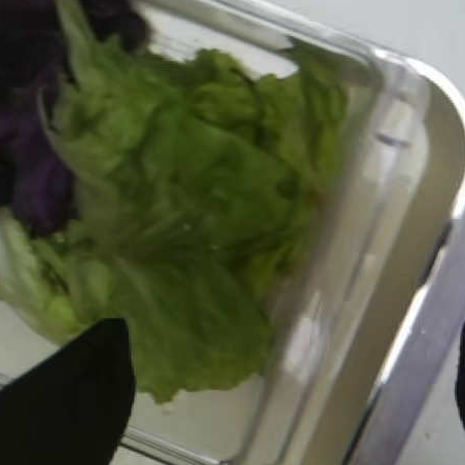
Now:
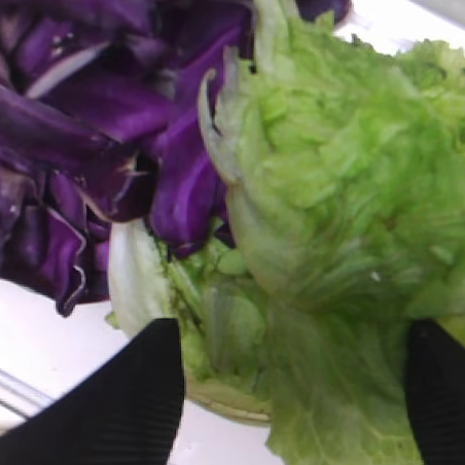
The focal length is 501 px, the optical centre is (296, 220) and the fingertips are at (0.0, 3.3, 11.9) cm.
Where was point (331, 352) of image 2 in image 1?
[162, 291]
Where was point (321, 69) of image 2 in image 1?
[116, 75]
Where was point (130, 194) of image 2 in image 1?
out of view
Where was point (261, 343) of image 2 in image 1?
[113, 293]
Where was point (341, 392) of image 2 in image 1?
[173, 320]
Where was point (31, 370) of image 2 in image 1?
out of view
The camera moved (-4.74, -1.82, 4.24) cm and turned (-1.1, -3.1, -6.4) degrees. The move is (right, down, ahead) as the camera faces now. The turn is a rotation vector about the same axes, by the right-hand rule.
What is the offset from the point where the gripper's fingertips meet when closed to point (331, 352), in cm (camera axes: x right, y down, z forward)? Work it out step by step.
Same point in image 1: (162, 291)
Lens distortion: small
Corrected for the turn = (162, 291) rotated by (1.1, 3.1, 6.4) degrees = (184, 267)
Disparity in x = 184 − 331 = -147 px
Pixels from centre = 184 − 296 = -112 px
Depth = (focal length × move right − pixels from centre × move ahead) / disparity = (501 × (-4.74) − (-112) × 4.24) / (-147) = (-2374.74 − (-474.88)) / (-147) = -1899.86 / (-147) = 12.9 cm
Right of the camera = (x − centre x) × depth / focal length = (331 − 296) × 12.9 / 501 = 0.9 cm
Down from the camera = (y − centre y) × depth / focal length = (352 − 220) × 12.9 / 501 = 3.4 cm
Offset = (right, down, depth) − fingertips = (0.9, 3.4, 12.9) − (0.0, 3.3, 11.9) = (0.9, 0.1, 1.0) cm
Between the fingers? maybe
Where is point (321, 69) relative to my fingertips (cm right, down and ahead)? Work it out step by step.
Same point in image 1: (116, 75)
Lens distortion: small
Corrected for the turn = (116, 75) rotated by (1.1, 3.1, 6.4) degrees = (162, 50)
Disparity in x = 162 − 321 = -159 px
Pixels from centre = 162 − 296 = -134 px
Depth = (focal length × move right − pixels from centre × move ahead) / disparity = (501 × (-4.74) − (-134) × 4.24) / (-159) = (-2374.74 − (-568.16)) / (-159) = -1806.58 / (-159) = 11.4 cm
Right of the camera = (x − centre x) × depth / focal length = (321 − 296) × 11.4 / 501 = 0.6 cm
Down from the camera = (y − centre y) × depth / focal length = (69 − 220) × 11.4 / 501 = -3.4 cm
Offset = (right, down, depth) − fingertips = (0.6, -3.4, 11.4) − (0.0, 3.3, 11.9) = (0.6, -6.7, -0.5) cm
Between the fingers? no
